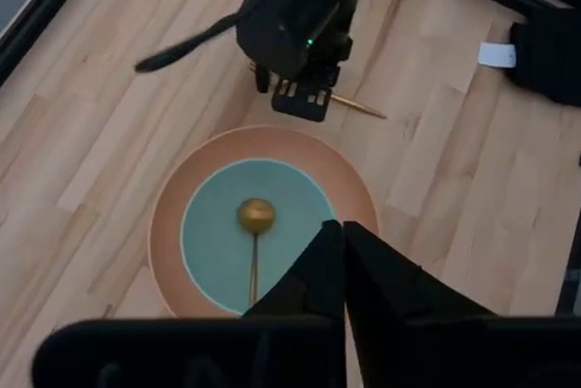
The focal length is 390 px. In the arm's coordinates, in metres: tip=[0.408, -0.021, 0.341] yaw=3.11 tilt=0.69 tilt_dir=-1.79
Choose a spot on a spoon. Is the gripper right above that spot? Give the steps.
Spoon: at (256, 231)
Spot straight below the gripper: (274, 291)
Gap right in the image: about -0.024 m
Gap up in the image: about 0.063 m
Image right, in the arm's axes = (cos(yaw), sin(yaw)) = (cos(3.11), sin(3.11)) = (-1.000, 0.032)
Image up, in the arm's axes = (-sin(yaw), cos(yaw)) = (-0.032, -1.000)
Move = gap right * image right + gap up * image up = -0.024 * (-1.000, 0.032) + 0.063 * (-0.032, -1.000) = (0.022, -0.064) m
New position = tip + move = (0.408, -0.021) + (0.022, -0.064) = (0.430, -0.085) m
Length of the move = sqrt(0.022^2 + (-0.064)^2) = 0.068 m
Lined up (within 0.02 m)? 0.068 >= 0.02, so no
